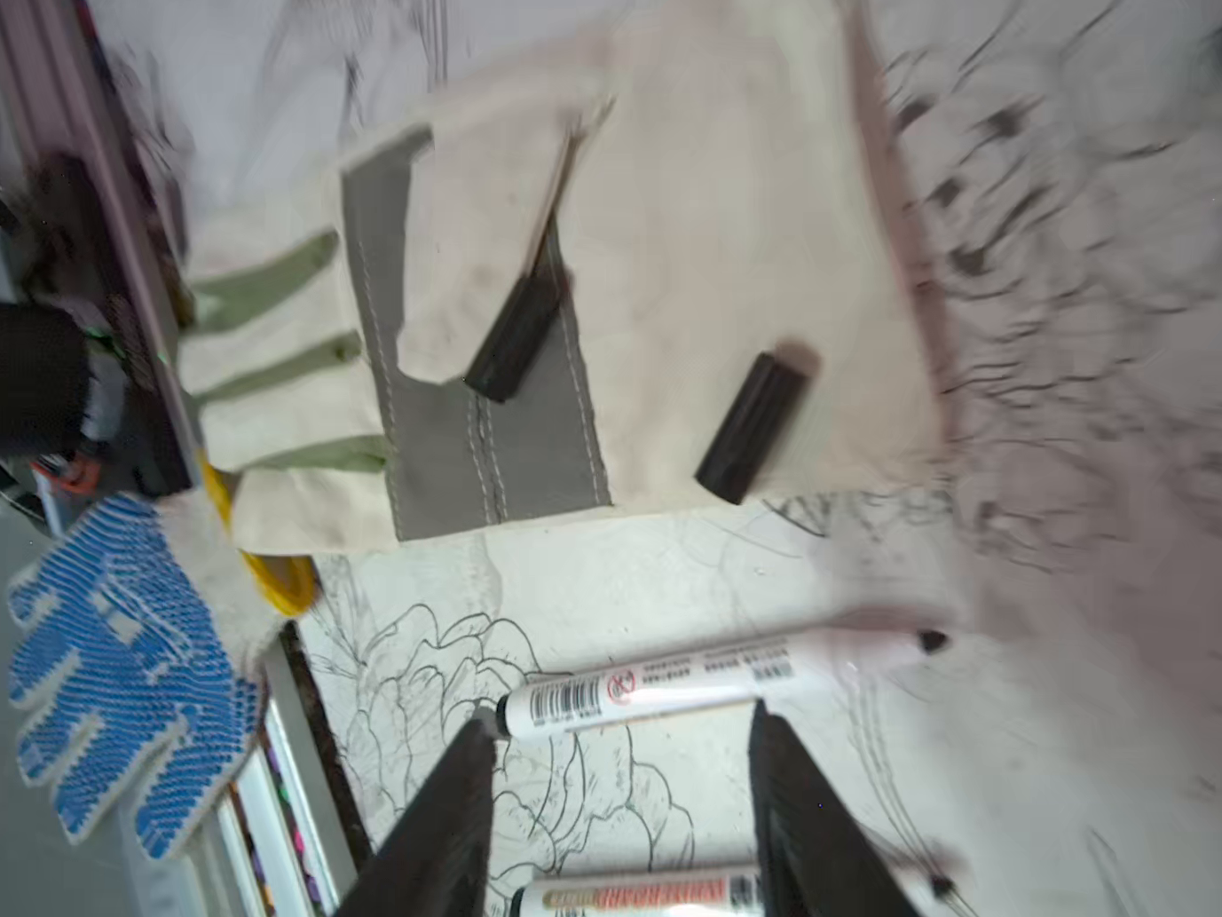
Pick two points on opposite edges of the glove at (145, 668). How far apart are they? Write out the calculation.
Physical size ~ 14.7 cm
Edges: (144, 499), (148, 853)
Size in the image = sqrt((148 - 144)**2 + (853 - 499)**2) = 354 px
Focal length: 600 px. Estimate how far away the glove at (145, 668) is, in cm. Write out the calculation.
Depth = focal length * physical size / size in the image = 600 * 14.7 / 354 = 24.9 cm
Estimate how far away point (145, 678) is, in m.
0.260
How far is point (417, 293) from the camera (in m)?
0.189
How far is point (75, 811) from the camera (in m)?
0.280
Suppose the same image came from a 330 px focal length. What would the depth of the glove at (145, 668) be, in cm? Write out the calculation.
Depth = focal length * physical size / size in the image = 330 * 14.7 / 354 = 13.7 cm
